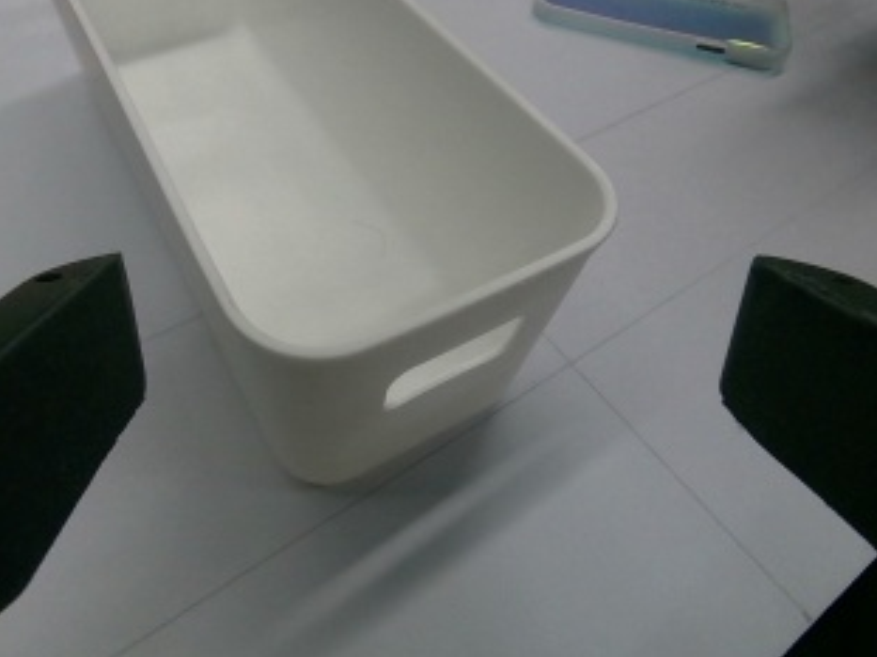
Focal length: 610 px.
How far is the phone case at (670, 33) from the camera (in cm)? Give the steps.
Actual span ≈ 12.5 cm
Endpoints: (587, 33), (790, 33)
Span in pixels = 790 - 587 = 203 px
Distance from the camera = focal length * actual span / span in pixels = 610 * 12.5 / 203 = 37.6 cm
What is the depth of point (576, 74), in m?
0.33
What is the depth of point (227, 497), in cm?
19.6
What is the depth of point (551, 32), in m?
0.36
